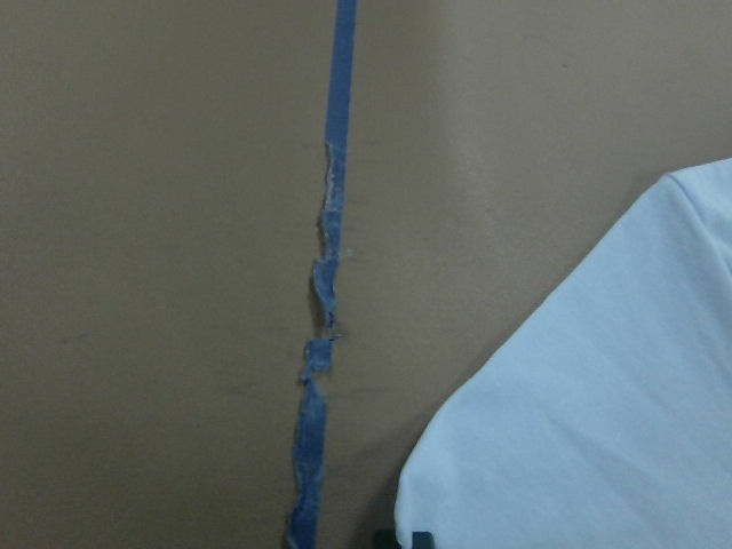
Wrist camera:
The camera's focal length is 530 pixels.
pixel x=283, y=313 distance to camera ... 190 millimeters
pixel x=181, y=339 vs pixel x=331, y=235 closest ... pixel x=181, y=339
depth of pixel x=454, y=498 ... 170 millimeters
